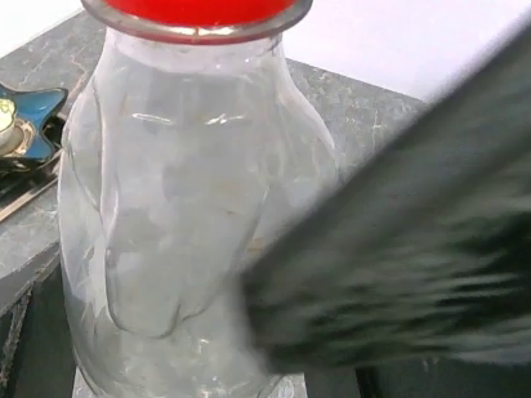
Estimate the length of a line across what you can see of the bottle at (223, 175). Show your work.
Real span ≈ 5.5 cm
Endpoints: (61, 175), (338, 175)
Span in the image = 338 - 61 = 277 px
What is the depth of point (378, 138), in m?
0.708
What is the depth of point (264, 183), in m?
0.088
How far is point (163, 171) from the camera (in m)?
0.083
